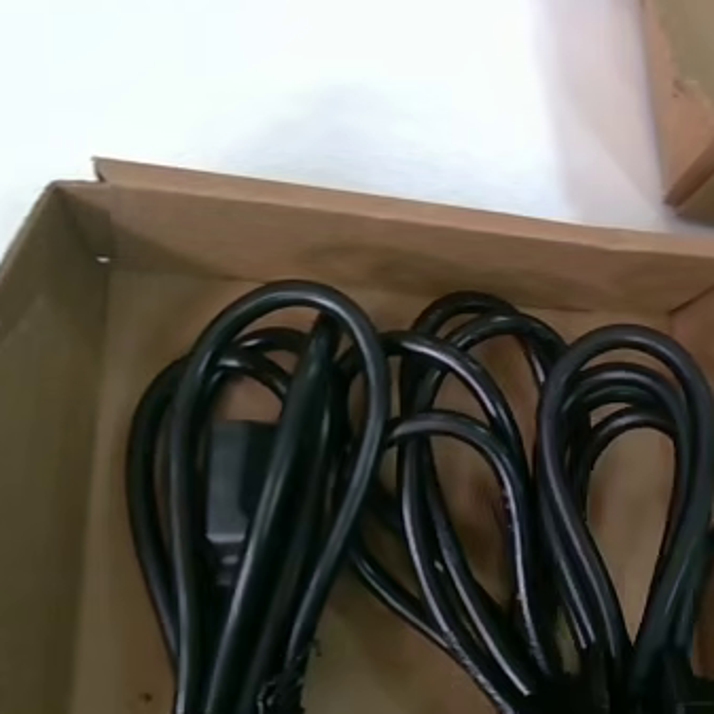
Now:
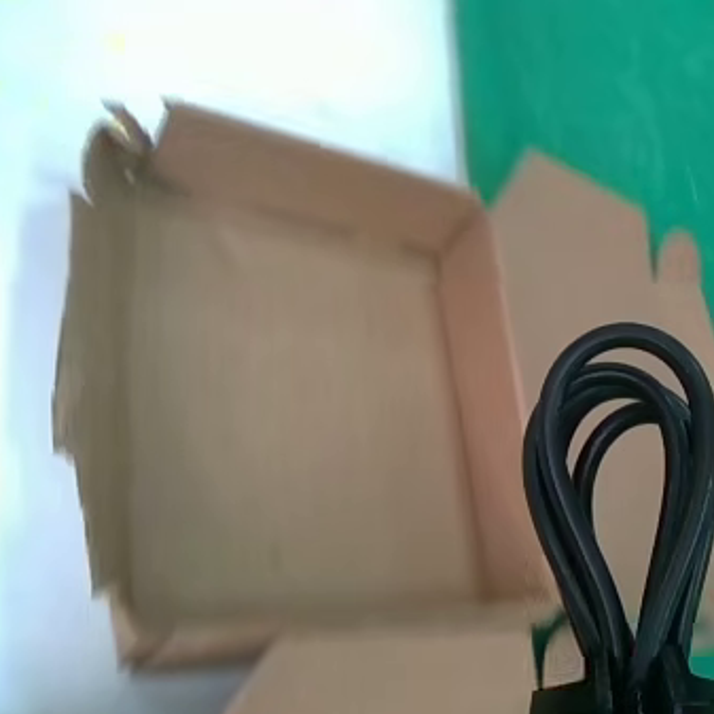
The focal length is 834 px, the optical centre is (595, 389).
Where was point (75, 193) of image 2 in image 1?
out of view
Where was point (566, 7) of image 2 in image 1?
out of view
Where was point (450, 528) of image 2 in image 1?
out of view
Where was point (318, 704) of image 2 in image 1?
out of view
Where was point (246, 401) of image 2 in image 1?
out of view
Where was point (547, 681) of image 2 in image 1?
out of view
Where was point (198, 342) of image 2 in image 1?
out of view
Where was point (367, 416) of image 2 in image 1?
out of view
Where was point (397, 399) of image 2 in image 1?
out of view
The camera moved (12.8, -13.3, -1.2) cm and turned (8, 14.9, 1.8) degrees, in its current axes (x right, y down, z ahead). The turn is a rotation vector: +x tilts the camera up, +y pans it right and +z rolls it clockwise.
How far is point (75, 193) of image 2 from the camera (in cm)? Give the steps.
Same point in image 1: out of view, so can't triangulate
Depth by eye ≈ 34.8 cm
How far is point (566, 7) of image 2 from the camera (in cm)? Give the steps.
Same point in image 1: out of view, so can't triangulate
Depth by eye ≈ 71.7 cm
